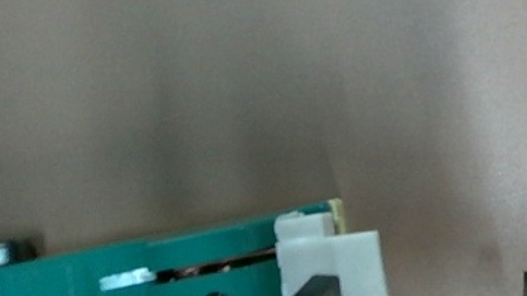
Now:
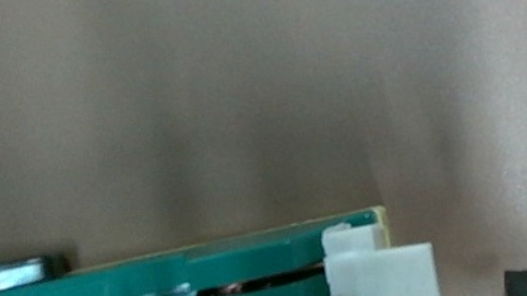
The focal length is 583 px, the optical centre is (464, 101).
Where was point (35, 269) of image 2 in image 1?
[0, 253]
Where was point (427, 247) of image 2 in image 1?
[373, 234]
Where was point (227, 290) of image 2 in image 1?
[184, 273]
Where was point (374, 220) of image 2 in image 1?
[327, 209]
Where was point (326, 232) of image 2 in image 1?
[279, 219]
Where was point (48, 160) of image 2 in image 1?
[18, 150]
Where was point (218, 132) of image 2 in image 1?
[184, 126]
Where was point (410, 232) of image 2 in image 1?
[366, 224]
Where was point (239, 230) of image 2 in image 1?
[202, 220]
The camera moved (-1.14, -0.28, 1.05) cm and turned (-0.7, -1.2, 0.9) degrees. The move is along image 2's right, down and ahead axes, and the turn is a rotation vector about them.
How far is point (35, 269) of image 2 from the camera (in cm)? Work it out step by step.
Match in image 1: (0, 253)
Lens distortion: too large to triangulate
Depth by eye ≈ 16.8 cm
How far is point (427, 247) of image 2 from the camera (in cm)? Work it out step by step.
Match in image 1: (373, 234)
Lens distortion: small
Without the rotation = (373, 234) rotated by (0.7, 1.2, -0.9) degrees = (388, 227)
Disparity in x = 388 - 427 = -39 px
Pixels from centre = 388 - 464 = -76 px
Depth = (focal length * move right - pixels from centre * move ahead) / disparity = (583 * (-1.14) - (-76) * 1.05) / (-39) = (-664.62 - (-79.8)) / (-39) = -584.82 / (-39) = 15.0 cm
